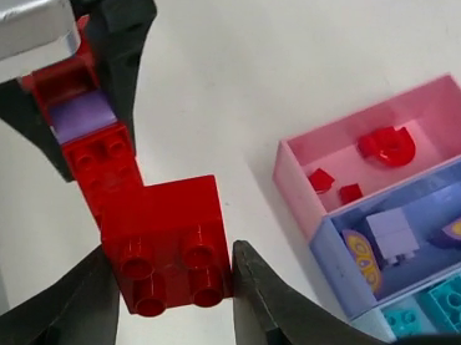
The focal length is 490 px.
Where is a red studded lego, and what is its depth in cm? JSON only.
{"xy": [162, 232], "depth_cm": 13.1}
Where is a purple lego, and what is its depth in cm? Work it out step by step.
Position in the image: (85, 113)
Edges: (53, 127), (108, 105)
Apparent size = sqrt((108 - 53)^2 + (127 - 105)^2) = 59 px
Actual size: about 3.0 cm
Distance = focal length * actual size / apparent size = 490 * 3.0 / 59 = 24.9 cm
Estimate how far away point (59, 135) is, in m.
0.248
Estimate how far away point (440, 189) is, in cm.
45.3
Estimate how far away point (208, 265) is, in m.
0.133
